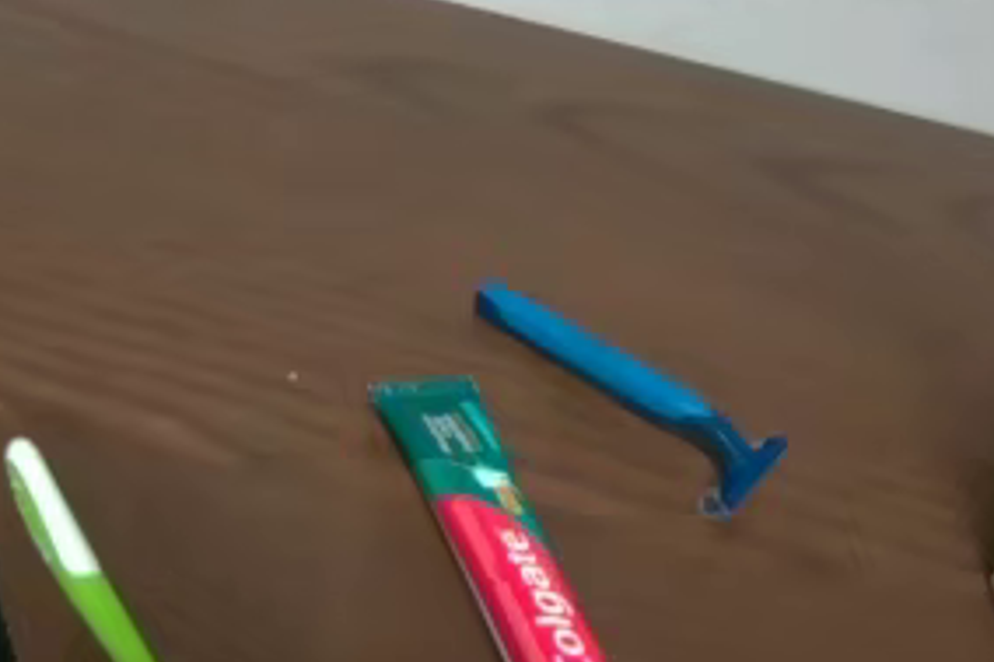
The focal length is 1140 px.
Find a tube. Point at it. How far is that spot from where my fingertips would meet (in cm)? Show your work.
Where the fingertips would meet: pixel (505, 598), depth ~ 9.5 cm
Tube: pixel (432, 408), depth ~ 33.4 cm
Forward = object depth - fingertip depth = 33.4 - 9.5 = 23.9 cm
Right of the fingertips ~ -2.4 cm
Down from the fingertips ~ 2.9 cm
Distance = sqrt(forward**2 + right**2 + down**2) = sqrt(23.9**2 + (-2.4)**2 + 2.9**2) = 24.2 cm
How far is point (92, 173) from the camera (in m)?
0.410
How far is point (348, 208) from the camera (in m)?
0.430
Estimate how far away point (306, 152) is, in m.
0.456
